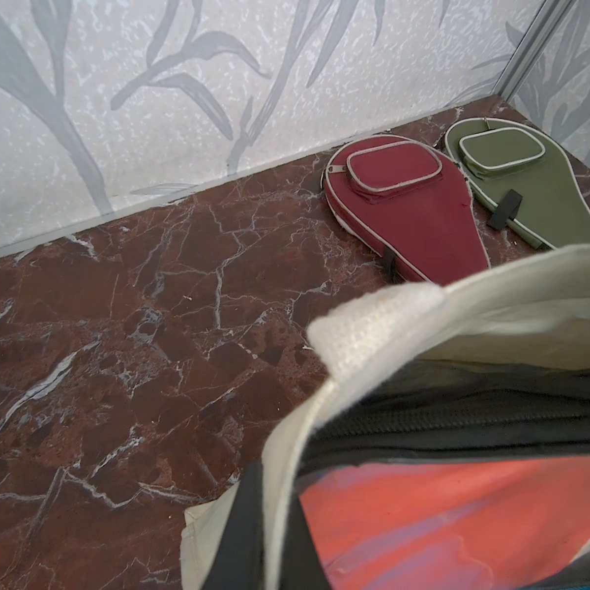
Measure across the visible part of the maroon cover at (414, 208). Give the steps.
True span ≈ 18.2 cm
Opposite edges: (347, 230), (469, 190)
Span in the image = √((469 − 347)² + (230 − 190)²) = 128 px
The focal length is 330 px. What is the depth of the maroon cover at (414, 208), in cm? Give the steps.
Distance from the camera = focal length × true span ÷ span in the image = 330 × 18.2 ÷ 128 = 46.9 cm
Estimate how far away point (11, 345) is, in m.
0.38
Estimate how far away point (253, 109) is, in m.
0.48
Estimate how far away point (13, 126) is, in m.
0.36
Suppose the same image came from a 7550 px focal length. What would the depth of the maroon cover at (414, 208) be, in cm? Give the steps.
Distance from the camera = focal length × true span ÷ span in the image = 7550 × 18.2 ÷ 128 = 1073.5 cm
